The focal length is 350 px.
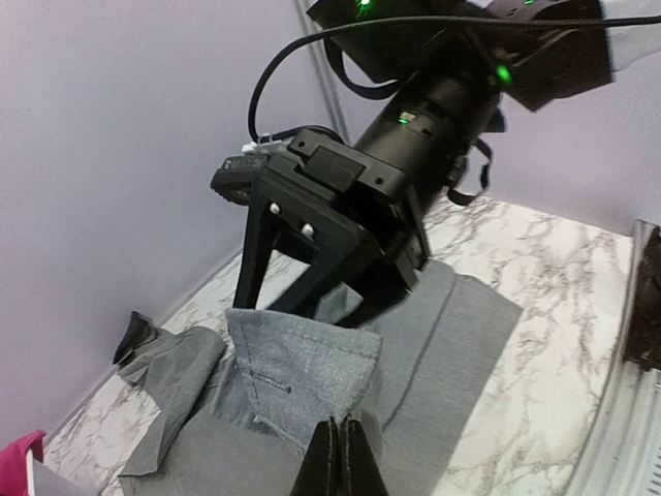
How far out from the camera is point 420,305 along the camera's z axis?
1.665 feet

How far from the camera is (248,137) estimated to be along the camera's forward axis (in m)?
0.701

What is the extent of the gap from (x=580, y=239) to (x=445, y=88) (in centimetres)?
50.7

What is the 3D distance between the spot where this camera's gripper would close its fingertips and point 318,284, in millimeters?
61

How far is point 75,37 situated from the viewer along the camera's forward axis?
37.9cm

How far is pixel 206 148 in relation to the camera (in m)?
0.637

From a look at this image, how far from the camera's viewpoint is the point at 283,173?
0.152 m

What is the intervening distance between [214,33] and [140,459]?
753 mm

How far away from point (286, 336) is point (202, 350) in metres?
0.483

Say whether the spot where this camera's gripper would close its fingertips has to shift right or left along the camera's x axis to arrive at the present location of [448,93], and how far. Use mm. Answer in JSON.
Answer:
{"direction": "right", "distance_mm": 57}

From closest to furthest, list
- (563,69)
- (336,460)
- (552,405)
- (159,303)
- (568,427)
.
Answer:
1. (336,460)
2. (563,69)
3. (568,427)
4. (552,405)
5. (159,303)

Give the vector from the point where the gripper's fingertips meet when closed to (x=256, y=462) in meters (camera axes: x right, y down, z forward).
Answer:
(-0.105, 0.216, 0.297)

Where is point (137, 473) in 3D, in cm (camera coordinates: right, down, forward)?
(-28.8, 31.6, 37.9)

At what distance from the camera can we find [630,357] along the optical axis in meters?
0.339

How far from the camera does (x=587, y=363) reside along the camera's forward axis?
1.178 ft

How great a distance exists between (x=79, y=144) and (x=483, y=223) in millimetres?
727

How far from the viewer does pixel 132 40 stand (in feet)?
1.488

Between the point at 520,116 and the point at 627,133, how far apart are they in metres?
0.198

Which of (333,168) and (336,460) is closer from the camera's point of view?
(336,460)

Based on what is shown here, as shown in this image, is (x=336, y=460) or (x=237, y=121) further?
(x=237, y=121)

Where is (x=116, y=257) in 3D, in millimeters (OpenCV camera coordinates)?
(-409, 5, 557)

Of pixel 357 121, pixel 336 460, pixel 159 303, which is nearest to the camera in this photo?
pixel 336 460

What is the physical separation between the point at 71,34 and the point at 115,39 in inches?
3.14

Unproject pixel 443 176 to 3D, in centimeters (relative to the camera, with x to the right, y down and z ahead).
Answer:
(5.4, -3.9, 16.7)

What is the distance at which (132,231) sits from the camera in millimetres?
570

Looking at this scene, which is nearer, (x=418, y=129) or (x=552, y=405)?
(x=418, y=129)

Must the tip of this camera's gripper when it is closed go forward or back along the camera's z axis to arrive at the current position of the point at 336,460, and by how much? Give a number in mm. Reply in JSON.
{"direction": "back", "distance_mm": 20}
